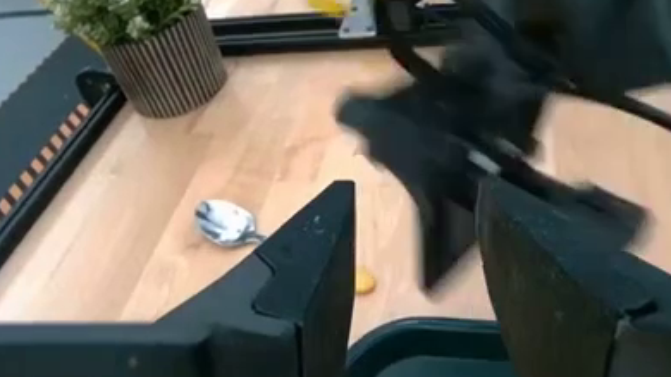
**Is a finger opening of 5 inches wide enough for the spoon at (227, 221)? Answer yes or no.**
Yes

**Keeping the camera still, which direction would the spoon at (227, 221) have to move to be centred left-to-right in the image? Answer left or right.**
Right

